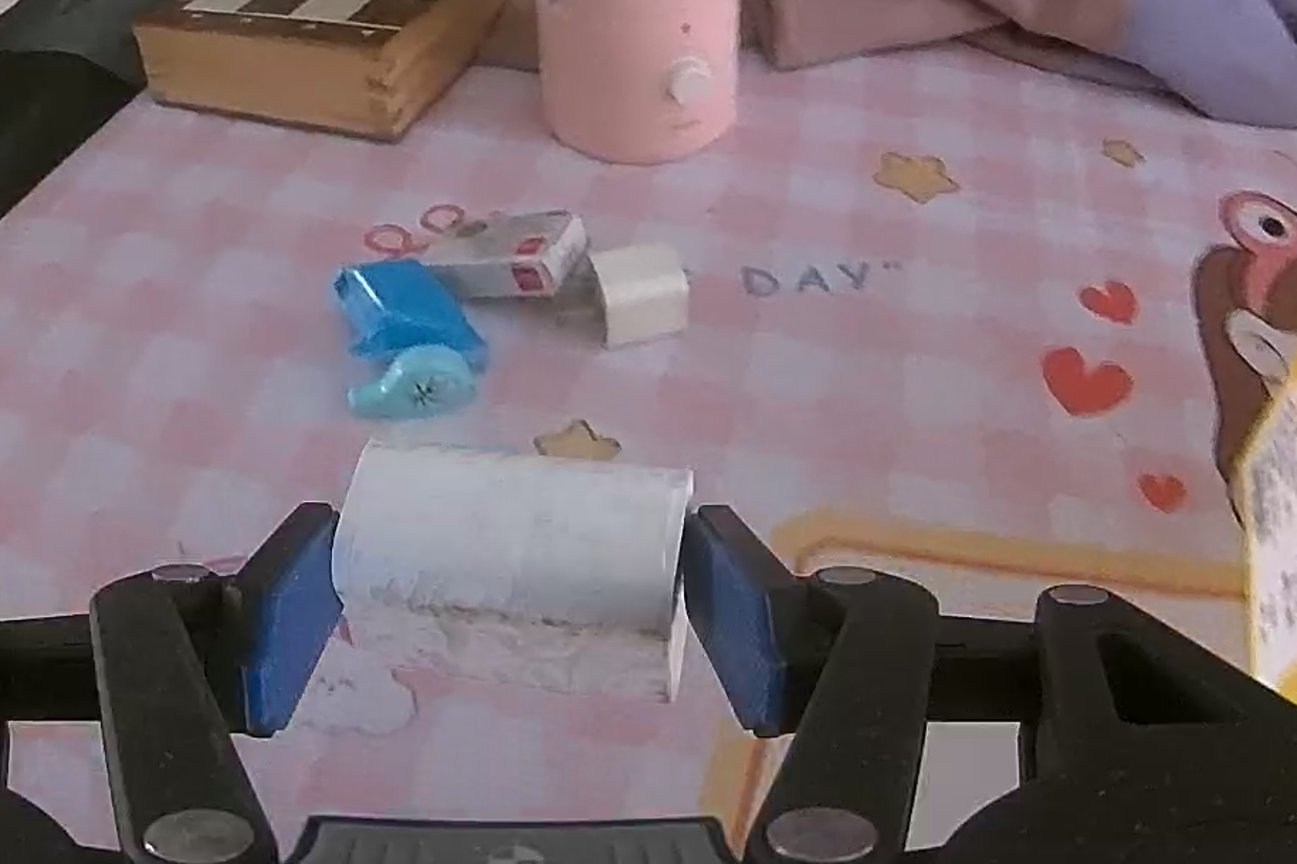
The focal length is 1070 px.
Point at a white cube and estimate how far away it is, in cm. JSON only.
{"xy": [640, 294], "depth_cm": 35.3}
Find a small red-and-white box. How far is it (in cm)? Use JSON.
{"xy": [524, 256], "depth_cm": 36.2}
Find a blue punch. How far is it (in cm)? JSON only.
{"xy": [410, 390], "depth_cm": 34.2}
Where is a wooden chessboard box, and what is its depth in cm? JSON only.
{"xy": [332, 0], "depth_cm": 48.6}
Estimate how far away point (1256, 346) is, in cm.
33.2
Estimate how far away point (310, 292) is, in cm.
40.4
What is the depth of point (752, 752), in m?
0.249
